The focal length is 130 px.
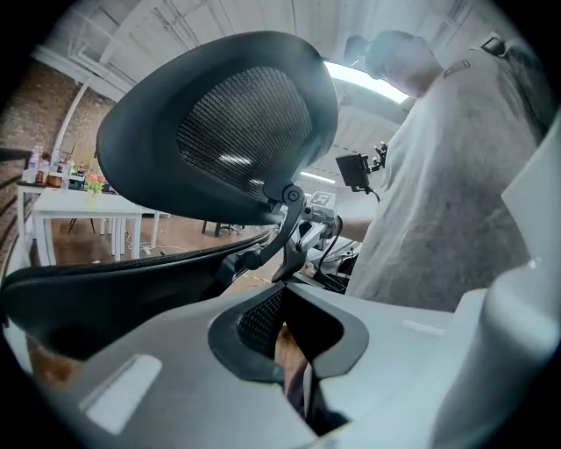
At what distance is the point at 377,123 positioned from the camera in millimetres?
1443

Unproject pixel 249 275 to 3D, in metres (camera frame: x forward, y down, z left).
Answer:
(1.886, 0.805, 0.486)

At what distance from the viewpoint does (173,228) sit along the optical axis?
8.280 ft

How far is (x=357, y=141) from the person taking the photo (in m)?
2.342

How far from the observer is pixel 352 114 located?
1.407 meters

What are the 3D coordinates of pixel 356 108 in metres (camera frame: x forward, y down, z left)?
(1.250, -1.477, -0.963)

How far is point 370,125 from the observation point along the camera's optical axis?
1.765 m

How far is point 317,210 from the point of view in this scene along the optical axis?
1.164ft

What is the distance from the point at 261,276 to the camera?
6.479 feet

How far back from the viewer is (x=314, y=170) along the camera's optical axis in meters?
4.604

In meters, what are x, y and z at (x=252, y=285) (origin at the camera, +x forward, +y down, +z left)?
(1.675, 0.855, 0.390)

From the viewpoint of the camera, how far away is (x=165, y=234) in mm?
2060

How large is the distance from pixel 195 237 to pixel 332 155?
12.217 feet
